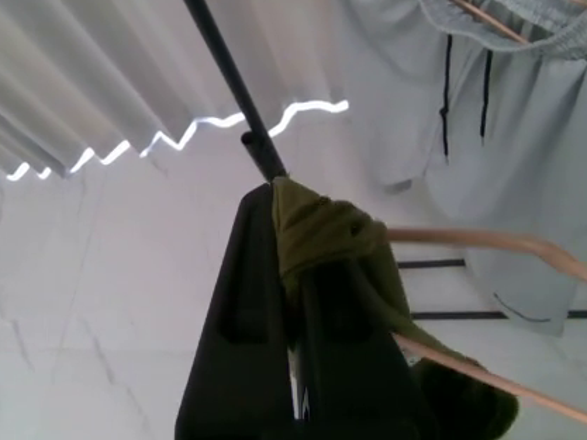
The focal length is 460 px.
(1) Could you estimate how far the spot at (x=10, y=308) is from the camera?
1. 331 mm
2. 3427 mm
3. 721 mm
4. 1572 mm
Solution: 4. 1572 mm
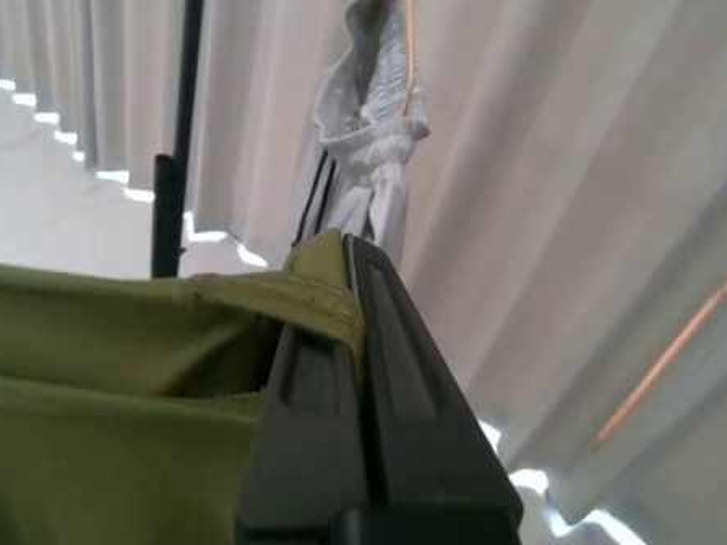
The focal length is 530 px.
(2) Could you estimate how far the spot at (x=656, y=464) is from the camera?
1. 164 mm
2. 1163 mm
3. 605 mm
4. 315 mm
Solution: 2. 1163 mm
